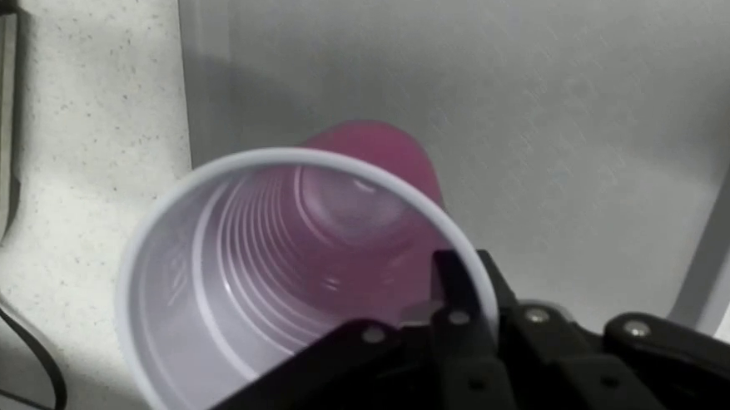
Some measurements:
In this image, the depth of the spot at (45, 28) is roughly 34.6 cm.
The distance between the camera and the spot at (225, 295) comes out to 19.8 cm.
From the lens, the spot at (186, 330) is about 18.2 cm away.
